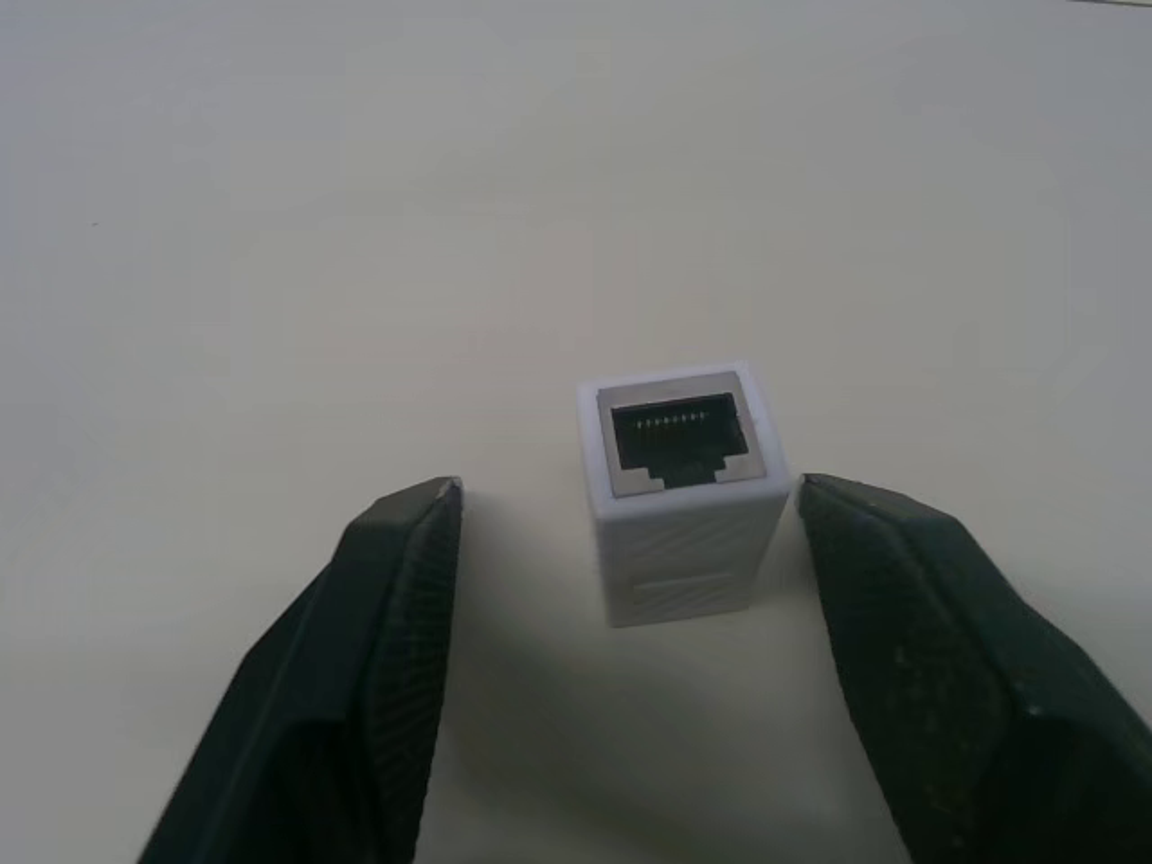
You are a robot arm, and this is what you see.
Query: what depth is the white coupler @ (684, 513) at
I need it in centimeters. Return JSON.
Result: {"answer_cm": 8.1}
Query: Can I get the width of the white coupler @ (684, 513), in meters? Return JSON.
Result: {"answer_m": 0.022}
